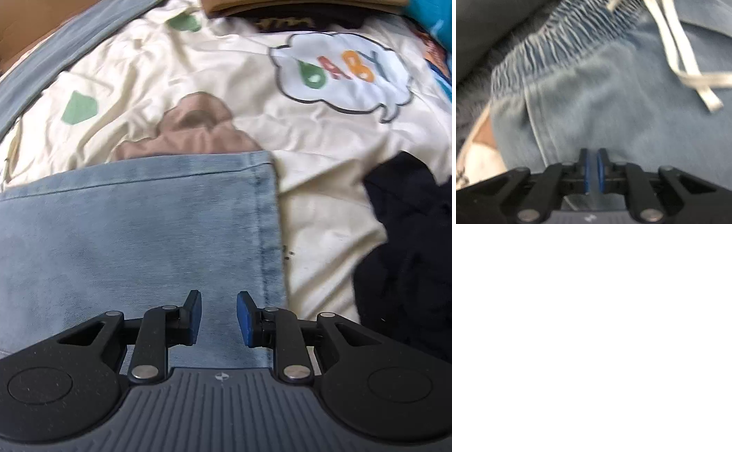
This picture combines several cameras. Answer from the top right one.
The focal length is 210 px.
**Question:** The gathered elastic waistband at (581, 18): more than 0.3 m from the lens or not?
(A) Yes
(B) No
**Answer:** B

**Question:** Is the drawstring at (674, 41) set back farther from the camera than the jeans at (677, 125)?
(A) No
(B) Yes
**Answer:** B

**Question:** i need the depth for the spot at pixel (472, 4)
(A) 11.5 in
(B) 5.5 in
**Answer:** B

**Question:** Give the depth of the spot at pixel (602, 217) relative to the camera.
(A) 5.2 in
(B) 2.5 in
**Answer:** B

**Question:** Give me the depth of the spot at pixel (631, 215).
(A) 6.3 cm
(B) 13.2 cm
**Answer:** A

